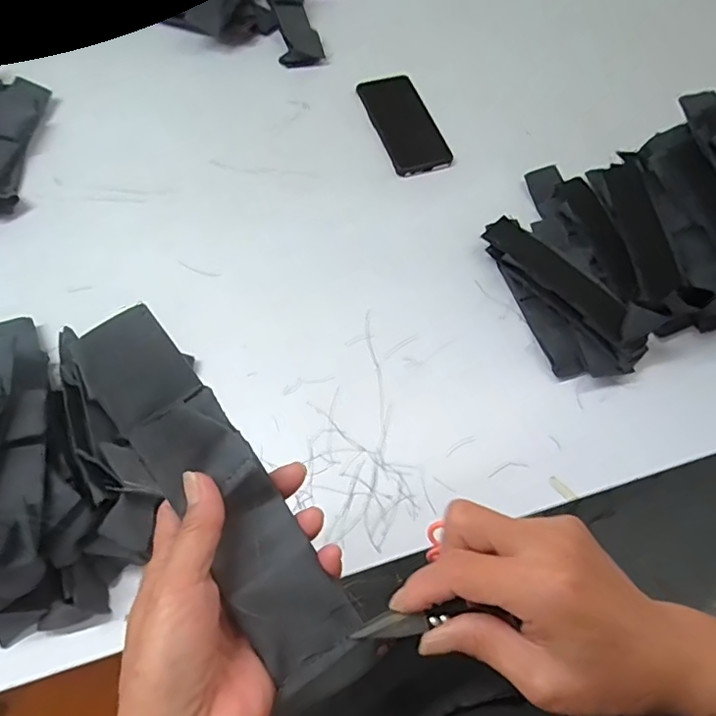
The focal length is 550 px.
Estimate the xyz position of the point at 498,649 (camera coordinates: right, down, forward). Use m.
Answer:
(0.059, 0.123, 0.230)

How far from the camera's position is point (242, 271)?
62.7 centimetres

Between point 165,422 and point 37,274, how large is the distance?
1.469 feet

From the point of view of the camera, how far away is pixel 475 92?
2.714 feet

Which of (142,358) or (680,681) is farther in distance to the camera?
(142,358)

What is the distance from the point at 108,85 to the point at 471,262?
546 mm

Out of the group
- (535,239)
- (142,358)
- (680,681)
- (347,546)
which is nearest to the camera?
(680,681)

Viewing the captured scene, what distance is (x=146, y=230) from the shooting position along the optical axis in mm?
635

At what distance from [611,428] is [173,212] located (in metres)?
0.547

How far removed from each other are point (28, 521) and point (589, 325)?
530 millimetres

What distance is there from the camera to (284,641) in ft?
0.784

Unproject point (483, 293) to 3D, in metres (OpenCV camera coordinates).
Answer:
(0.142, -0.073, 0.623)

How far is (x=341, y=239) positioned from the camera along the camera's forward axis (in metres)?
0.661

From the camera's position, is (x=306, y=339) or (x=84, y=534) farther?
(x=306, y=339)

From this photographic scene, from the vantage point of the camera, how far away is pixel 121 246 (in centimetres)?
62.0

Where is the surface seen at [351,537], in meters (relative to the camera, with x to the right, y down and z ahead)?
(-0.006, 0.162, 0.494)

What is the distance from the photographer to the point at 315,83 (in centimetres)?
78.2

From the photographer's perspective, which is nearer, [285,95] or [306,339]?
[306,339]

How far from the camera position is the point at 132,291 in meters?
0.591

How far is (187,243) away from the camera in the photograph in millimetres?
635

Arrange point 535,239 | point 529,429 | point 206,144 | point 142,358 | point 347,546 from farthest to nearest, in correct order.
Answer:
1. point 206,144
2. point 535,239
3. point 529,429
4. point 347,546
5. point 142,358

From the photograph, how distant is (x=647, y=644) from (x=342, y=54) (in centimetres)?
82.3

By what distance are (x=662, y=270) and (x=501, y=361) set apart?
209 millimetres
